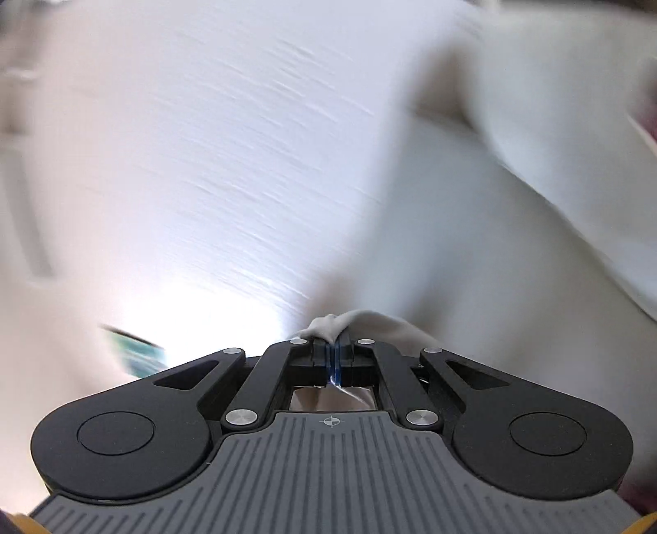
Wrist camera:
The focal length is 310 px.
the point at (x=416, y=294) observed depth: 84.1 centimeters
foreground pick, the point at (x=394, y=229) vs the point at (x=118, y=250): the point at (x=394, y=229)
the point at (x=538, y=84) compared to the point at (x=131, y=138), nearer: the point at (x=538, y=84)
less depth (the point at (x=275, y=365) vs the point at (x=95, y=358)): the point at (x=275, y=365)
